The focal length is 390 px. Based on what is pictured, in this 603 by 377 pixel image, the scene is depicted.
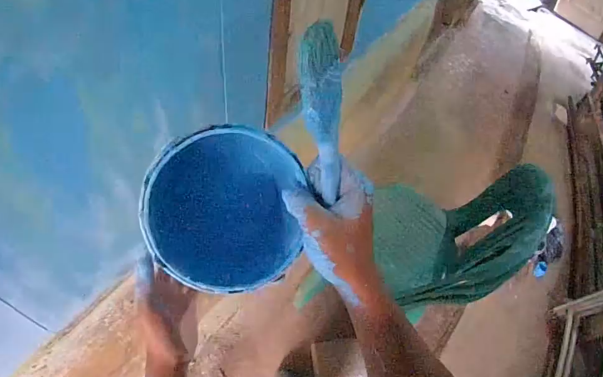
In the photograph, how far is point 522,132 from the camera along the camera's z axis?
7.730 ft

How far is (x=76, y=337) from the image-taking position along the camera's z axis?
0.699 m

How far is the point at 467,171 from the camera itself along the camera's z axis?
1.903m

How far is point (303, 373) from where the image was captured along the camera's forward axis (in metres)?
1.356

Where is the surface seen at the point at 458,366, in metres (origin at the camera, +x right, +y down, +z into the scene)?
(0.790, 0.821, 1.594)

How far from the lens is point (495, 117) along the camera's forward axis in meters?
2.369

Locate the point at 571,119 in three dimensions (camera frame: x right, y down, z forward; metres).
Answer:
(2.175, -0.540, 2.471)

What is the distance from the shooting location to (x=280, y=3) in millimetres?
681

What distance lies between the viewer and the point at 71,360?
72.2 centimetres

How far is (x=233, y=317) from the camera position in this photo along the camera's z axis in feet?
4.894

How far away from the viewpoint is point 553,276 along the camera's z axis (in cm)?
166.9

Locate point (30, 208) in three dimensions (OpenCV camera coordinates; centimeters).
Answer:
(-36.0, 2.6, 42.4)
